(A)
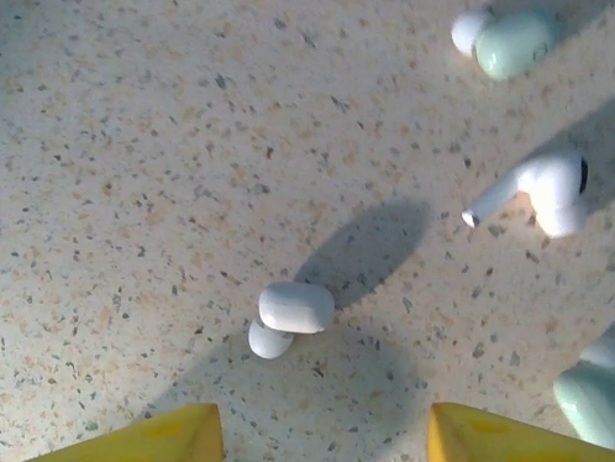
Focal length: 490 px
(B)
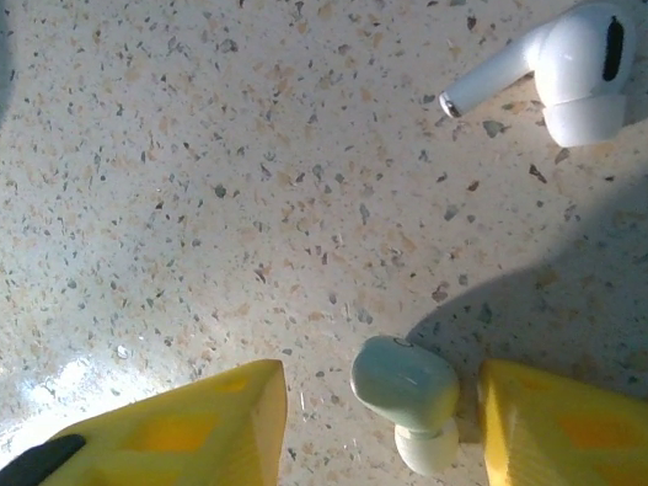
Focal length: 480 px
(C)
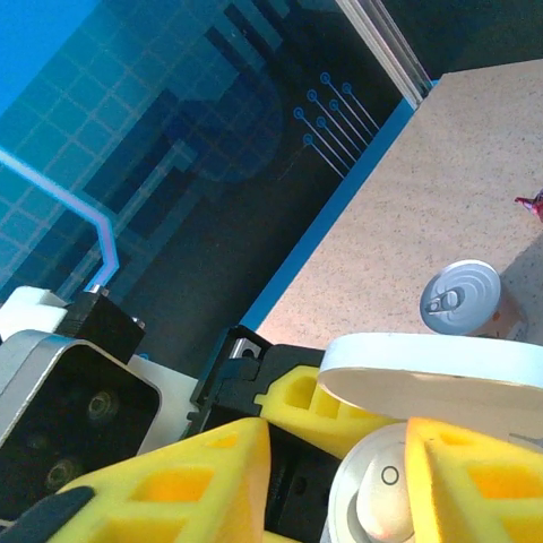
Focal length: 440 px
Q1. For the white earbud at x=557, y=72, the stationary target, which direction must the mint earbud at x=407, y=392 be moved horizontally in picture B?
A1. right

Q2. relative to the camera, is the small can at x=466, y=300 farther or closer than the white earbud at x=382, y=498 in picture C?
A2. farther

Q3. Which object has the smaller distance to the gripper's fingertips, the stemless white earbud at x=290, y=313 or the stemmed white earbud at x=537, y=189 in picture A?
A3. stemless white earbud

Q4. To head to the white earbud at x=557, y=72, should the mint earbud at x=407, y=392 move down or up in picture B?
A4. up

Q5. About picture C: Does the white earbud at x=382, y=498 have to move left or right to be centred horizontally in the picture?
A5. left

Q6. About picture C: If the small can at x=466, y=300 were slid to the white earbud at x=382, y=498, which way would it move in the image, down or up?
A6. down

